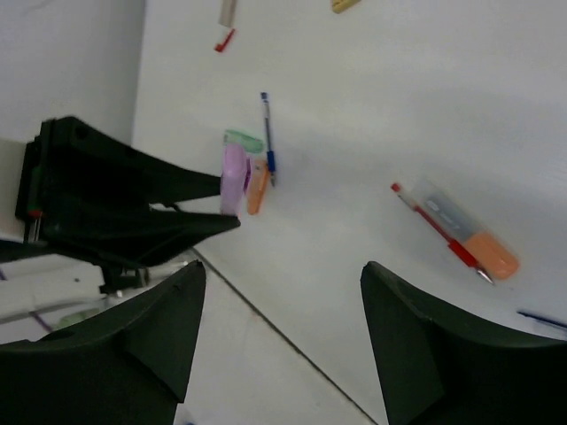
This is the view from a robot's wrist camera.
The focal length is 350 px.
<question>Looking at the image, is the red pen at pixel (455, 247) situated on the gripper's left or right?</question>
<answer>Right.</answer>
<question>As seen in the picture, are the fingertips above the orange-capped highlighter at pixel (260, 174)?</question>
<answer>No.</answer>
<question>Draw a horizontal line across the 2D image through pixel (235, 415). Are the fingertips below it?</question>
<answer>No.</answer>
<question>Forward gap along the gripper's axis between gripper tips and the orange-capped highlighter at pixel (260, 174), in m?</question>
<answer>Around 0.298 metres.</answer>
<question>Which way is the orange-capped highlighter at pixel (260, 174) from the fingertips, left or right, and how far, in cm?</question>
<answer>3.7 centimetres left.</answer>
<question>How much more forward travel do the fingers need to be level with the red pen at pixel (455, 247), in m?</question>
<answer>Around 0.116 metres.</answer>
